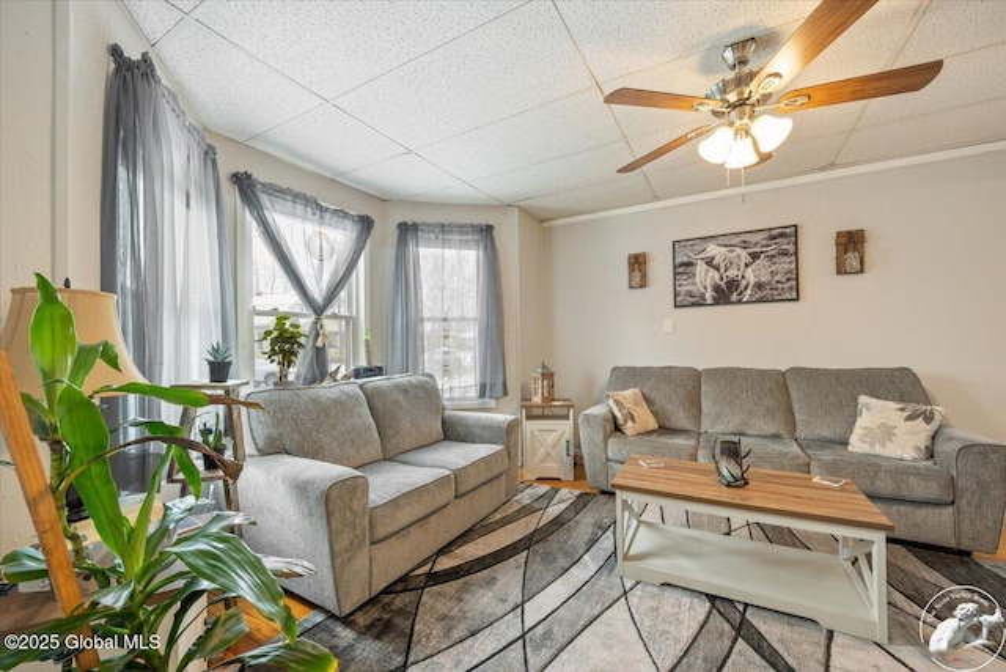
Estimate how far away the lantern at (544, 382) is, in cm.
360.4
